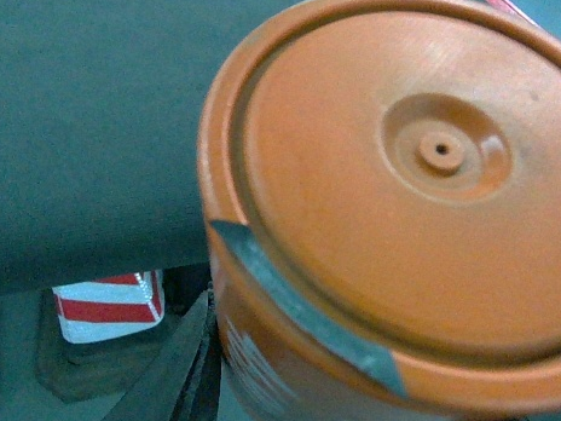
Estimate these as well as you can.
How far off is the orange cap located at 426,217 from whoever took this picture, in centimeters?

Around 6.0 centimeters.

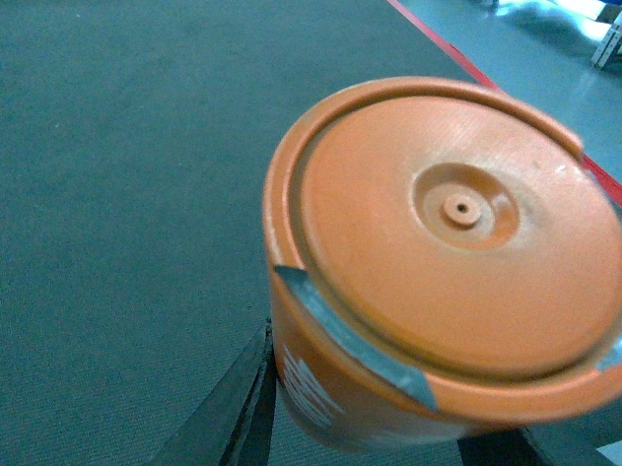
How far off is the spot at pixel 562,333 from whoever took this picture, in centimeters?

Around 5.8 centimeters.

